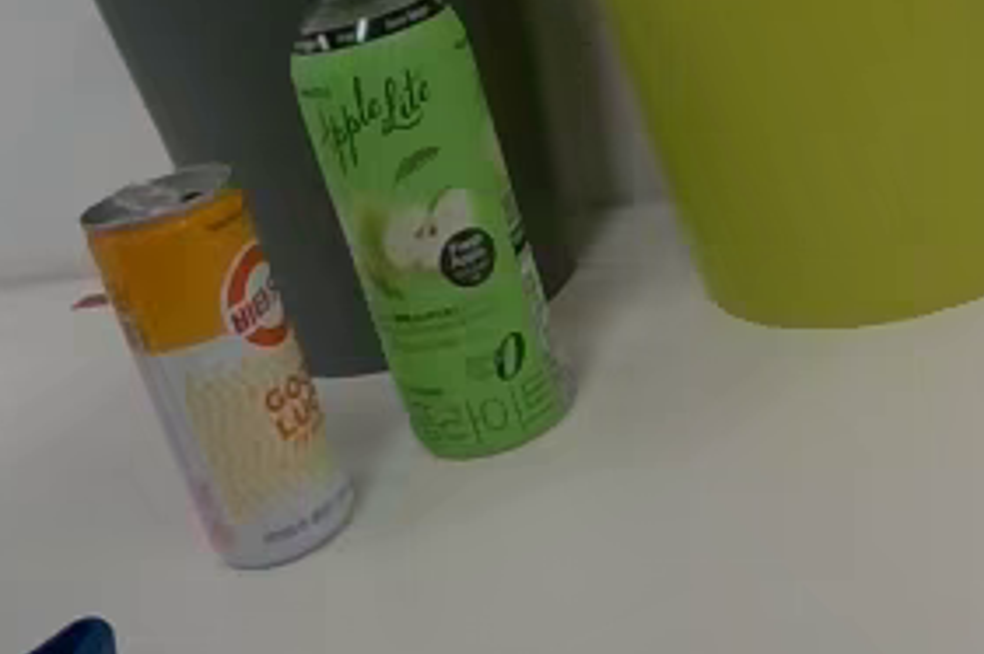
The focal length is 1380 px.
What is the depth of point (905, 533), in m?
0.407
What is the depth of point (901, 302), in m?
0.532
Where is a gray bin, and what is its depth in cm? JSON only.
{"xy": [204, 1], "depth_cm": 53.3}
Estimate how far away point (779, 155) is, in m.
0.515
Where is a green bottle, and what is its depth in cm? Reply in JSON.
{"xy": [397, 117], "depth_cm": 46.5}
